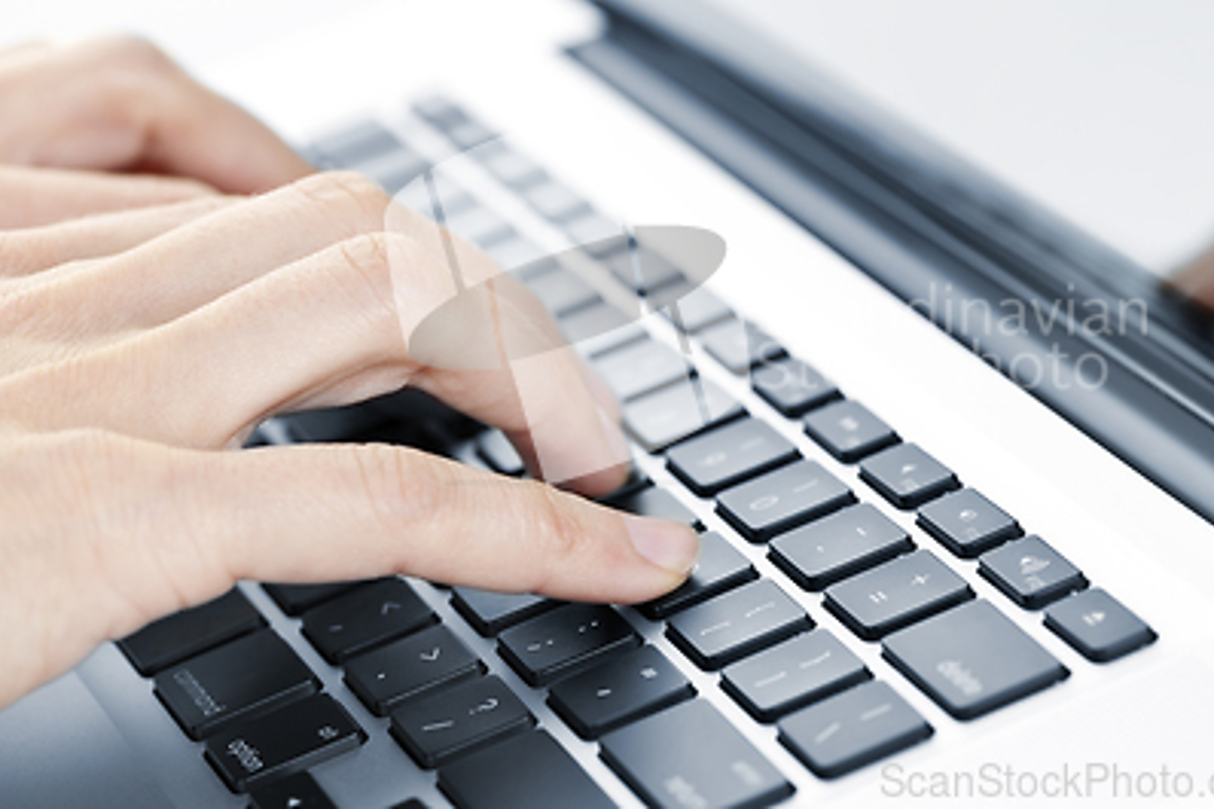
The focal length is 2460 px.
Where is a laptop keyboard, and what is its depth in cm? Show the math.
Position in the image: (669, 630)
Edges: (129, 639), (1108, 593)
Apparent span = √((1108 - 129)² + (639 - 593)²) = 980 px
Actual span ≈ 13.8 cm
Depth = focal length × actual span / apparent span = 2460 × 13.8 / 980 = 34.6 cm
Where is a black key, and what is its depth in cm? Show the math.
Position in the image: (971, 660)
Edges: (886, 648), (1066, 673)
Apparent span = √((1066 - 886)² + (673 - 648)²) = 182 px
Actual span ≈ 2.4 cm
Depth = focal length × actual span / apparent span = 2460 × 2.4 / 182 = 32.4 cm
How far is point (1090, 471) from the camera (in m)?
0.368
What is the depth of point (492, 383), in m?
0.373
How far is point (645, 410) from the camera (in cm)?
38.3
